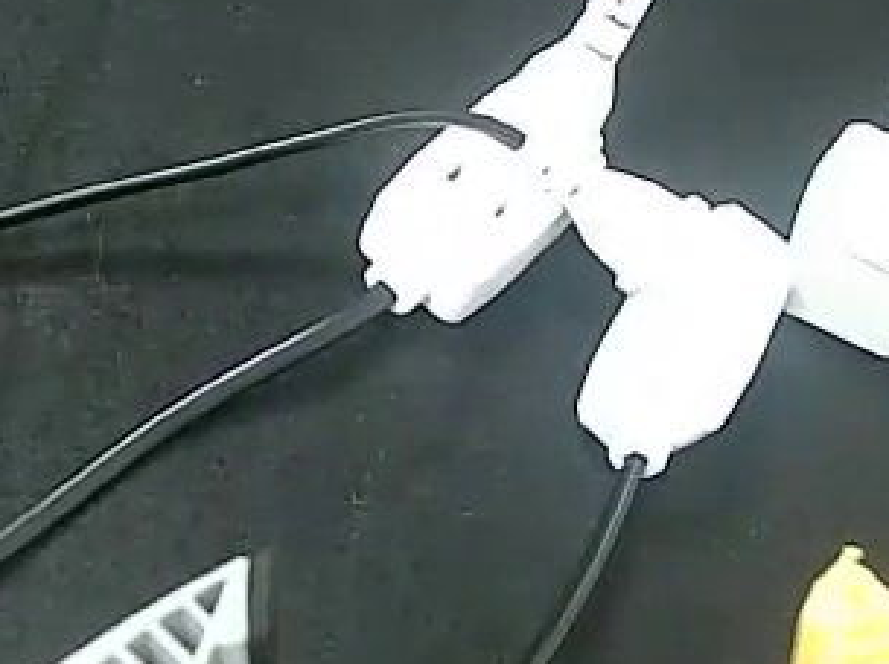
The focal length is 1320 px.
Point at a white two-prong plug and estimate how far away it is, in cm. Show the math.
Pixel: (700, 272)
Endpoints: (677, 196), (688, 444)
Size in pixels = √((688 − 677)² + (444 − 196)²) = 248 px
True size ≈ 4.9 cm
Depth = focal length × true size ÷ size in pixels = 1320 × 4.9 ÷ 248 = 26.1 cm
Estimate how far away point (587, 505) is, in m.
0.251
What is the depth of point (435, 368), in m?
0.259
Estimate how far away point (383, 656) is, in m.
0.229
